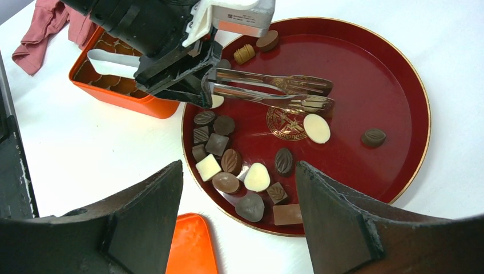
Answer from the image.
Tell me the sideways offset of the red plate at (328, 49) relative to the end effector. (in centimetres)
12.9 centimetres right to line up with the red plate at (328, 49).
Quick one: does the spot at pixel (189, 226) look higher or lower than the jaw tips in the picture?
In the picture, the spot at pixel (189, 226) appears lower than the jaw tips.
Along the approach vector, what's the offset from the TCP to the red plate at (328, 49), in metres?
The red plate at (328, 49): 0.242 metres.
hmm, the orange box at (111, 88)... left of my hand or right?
Left.
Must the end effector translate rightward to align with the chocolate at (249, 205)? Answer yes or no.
yes
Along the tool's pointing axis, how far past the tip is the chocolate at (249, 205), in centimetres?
Looks like 3.8 centimetres.
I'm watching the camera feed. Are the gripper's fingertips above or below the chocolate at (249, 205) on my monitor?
In the picture, the gripper's fingertips are above the chocolate at (249, 205).
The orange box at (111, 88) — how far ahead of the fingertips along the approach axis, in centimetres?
I'd say 21.8 centimetres.
